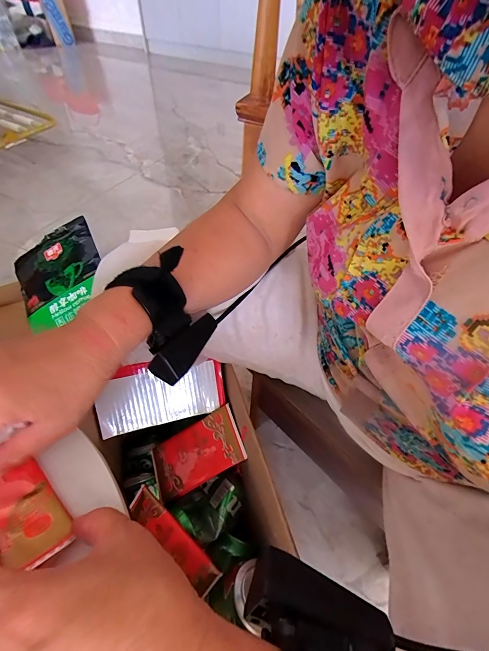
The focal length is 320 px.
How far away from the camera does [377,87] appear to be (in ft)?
0.65

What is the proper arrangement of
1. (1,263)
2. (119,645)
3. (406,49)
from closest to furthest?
(119,645) → (406,49) → (1,263)

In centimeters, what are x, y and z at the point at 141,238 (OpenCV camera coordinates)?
(-32.6, -27.7, 101.5)

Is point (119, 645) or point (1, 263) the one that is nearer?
point (119, 645)

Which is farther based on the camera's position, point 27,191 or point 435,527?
point 27,191

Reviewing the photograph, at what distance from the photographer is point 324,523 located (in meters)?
0.56

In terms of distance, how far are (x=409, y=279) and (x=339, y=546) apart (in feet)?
1.77

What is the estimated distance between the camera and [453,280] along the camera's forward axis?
0.17 m

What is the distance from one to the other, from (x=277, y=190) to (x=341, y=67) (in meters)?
0.10

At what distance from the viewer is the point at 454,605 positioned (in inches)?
8.01

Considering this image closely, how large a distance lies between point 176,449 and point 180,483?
4.6 cm

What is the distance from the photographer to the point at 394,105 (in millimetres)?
203

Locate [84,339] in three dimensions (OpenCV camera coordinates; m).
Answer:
(-0.108, 0.009, 0.216)

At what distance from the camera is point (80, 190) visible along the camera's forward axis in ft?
4.27

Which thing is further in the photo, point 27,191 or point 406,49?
point 27,191

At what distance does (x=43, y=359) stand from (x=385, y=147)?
0.25 meters

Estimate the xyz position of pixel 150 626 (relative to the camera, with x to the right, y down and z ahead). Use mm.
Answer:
(-37, 117, 125)

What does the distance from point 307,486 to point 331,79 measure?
61.1 centimetres

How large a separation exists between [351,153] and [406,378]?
17.9 cm

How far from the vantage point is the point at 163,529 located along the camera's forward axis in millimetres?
408

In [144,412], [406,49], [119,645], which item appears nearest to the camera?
[119,645]

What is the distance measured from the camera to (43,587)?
132 mm

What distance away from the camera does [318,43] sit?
0.20 meters
